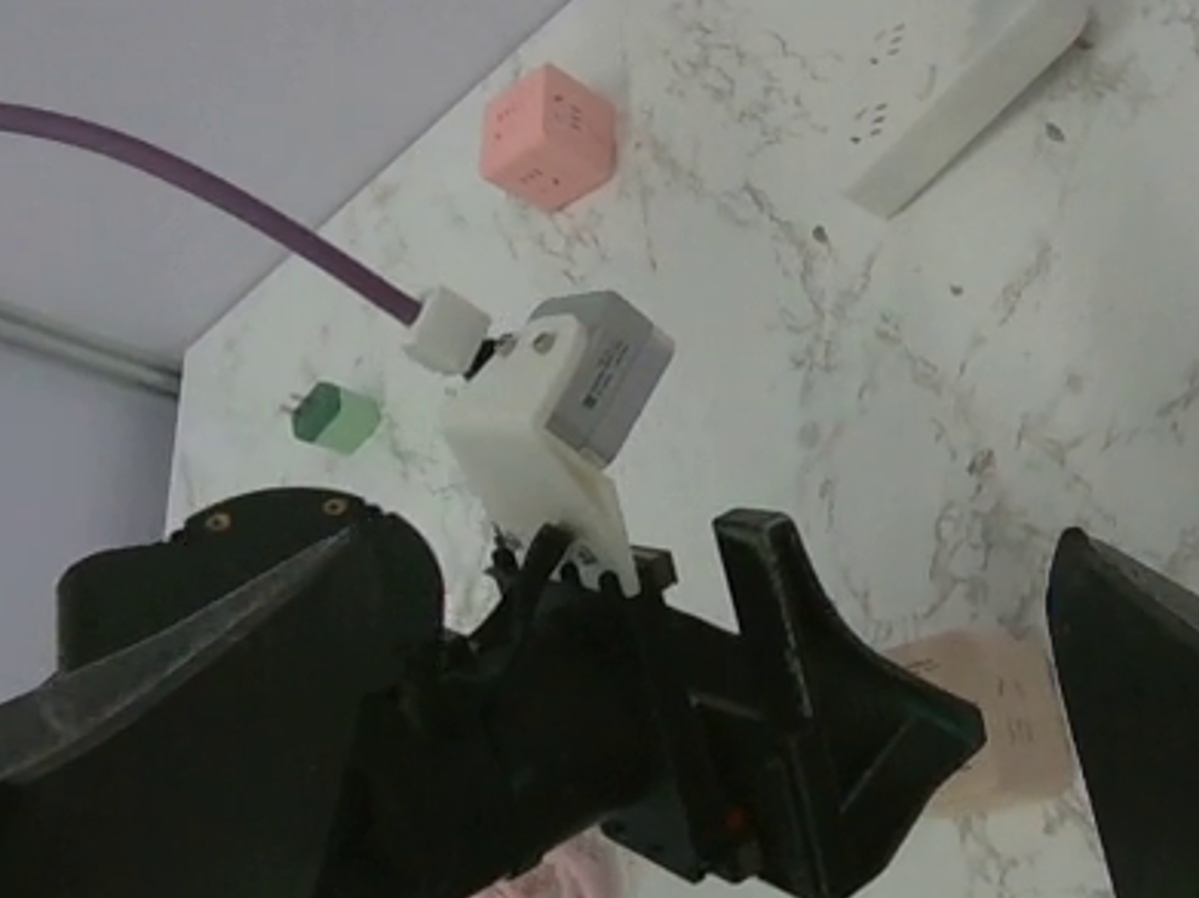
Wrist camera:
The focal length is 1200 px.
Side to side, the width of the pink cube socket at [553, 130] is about 87 millimeters.
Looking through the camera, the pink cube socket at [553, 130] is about 711 millimeters away.
